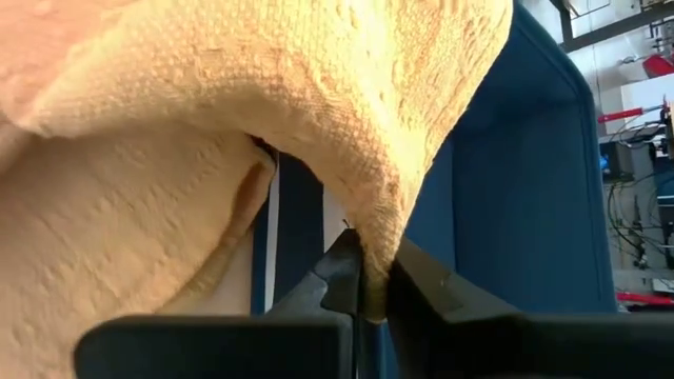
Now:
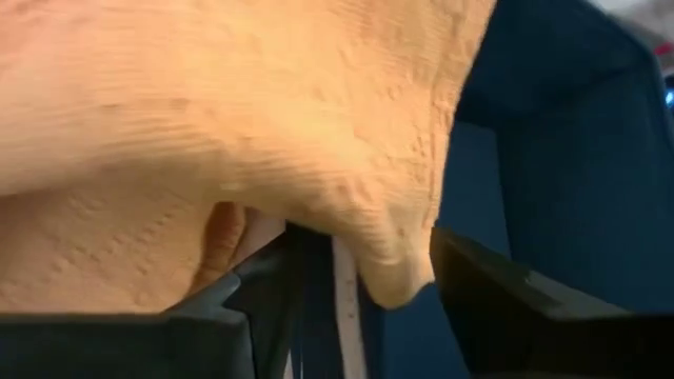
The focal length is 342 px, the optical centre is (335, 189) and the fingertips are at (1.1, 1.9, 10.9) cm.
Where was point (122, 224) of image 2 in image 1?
[160, 178]
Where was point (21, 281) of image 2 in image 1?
[66, 215]
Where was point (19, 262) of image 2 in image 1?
[66, 196]
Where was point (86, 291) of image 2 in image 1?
[122, 233]
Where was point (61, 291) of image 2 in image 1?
[99, 230]
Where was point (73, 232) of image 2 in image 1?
[116, 177]
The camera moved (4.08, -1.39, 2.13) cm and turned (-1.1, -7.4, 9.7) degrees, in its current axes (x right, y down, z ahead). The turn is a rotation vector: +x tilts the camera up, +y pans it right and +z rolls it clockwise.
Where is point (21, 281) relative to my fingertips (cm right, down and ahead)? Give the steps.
In image 1: (66, 215)
Lens distortion: small
With the camera's turn undone = (66, 215) rotated by (1.1, 7.4, -9.7) degrees = (138, 244)
Parallax in x = 138 − 21 = 117 px
Pixels from centre = 138 − 335 = -197 px
Depth = (focal length × move right − pixels from centre × move ahead) ÷ parallax = (342 × 4.08 − (-197) × 2.13) ÷ 117 = (1395.36 − (-419.61)) ÷ 117 = 1814.97 ÷ 117 = 15.5 cm
Right of the camera ≈ -14.4 cm
Down from the camera ≈ 4.3 cm
From the fingertips = (right, down, depth) − fingertips = (-14.4, 4.3, 15.5) − (1.1, 1.9, 10.9) = (-15.5, 2.4, 4.6) cm
Between the fingers? no
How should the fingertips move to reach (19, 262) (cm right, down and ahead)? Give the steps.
In image 1: (66, 196)
Lens distortion: small
With the camera's turn undone = (66, 196) rotated by (1.1, 7.4, -9.7) degrees = (135, 227)
Parallax in x = 135 − 19 = 116 px
Pixels from centre = 135 − 335 = -200 px
Depth = (focal length × move right − pixels from centre × move ahead) ÷ parallax = (342 × 4.08 − (-200) × 2.13) ÷ 116 = (1395.36 − (-426)) ÷ 116 = 1821.36 ÷ 116 = 15.7 cm
Right of the camera ≈ -14.7 cm
Down from the camera ≈ 3.5 cm
From the fingertips = (right, down, depth) − fingertips = (-14.7, 3.5, 15.7) − (1.1, 1.9, 10.9) = (-15.8, 1.6, 4.8) cm
Between the fingers? no
